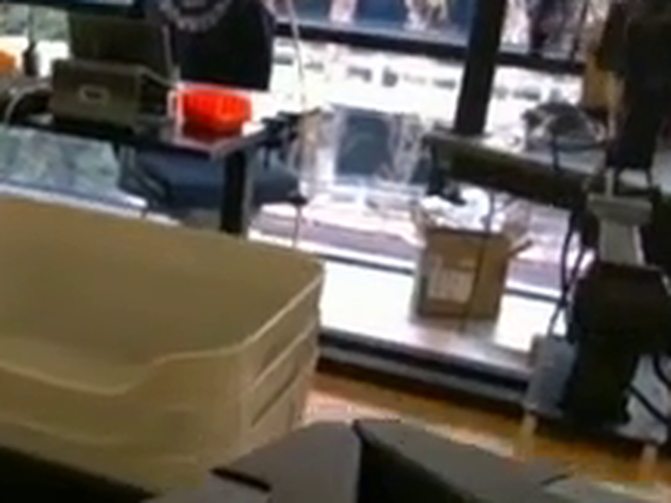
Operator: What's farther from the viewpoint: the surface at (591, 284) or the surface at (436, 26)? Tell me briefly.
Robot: The surface at (436, 26), by depth.
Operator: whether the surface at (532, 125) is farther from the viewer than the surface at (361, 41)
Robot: no
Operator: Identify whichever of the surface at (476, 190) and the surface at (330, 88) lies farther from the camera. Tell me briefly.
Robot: The more distant is the surface at (330, 88).
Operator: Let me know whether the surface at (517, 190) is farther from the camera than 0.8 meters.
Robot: yes
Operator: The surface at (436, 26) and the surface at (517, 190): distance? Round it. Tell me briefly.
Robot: Just about 1.9 meters.
